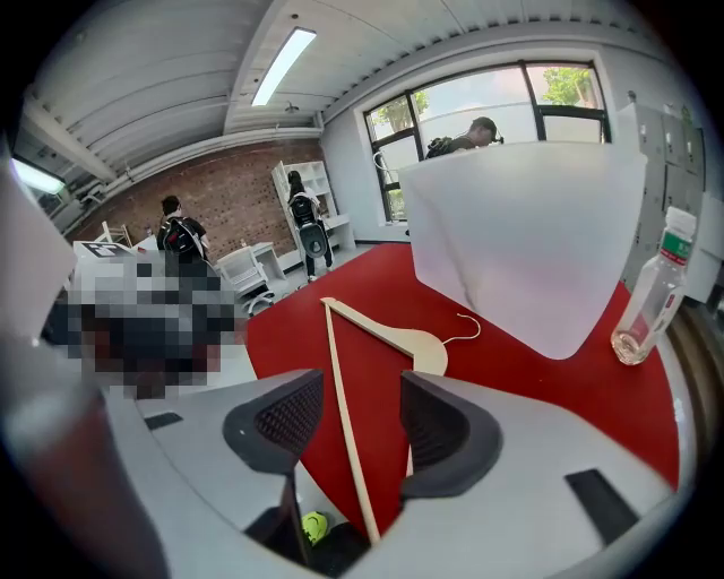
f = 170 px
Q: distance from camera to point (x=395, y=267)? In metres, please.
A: Approximately 0.474 metres.
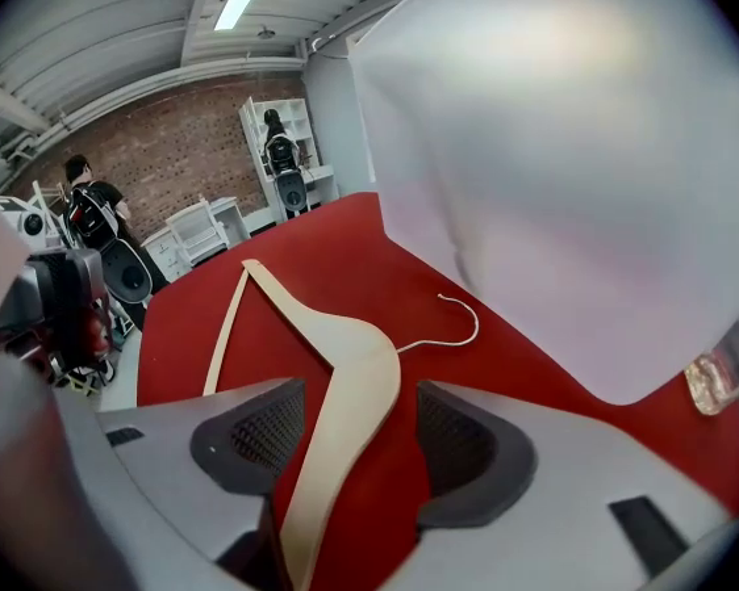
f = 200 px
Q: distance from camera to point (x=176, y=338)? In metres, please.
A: Approximately 0.174 metres.
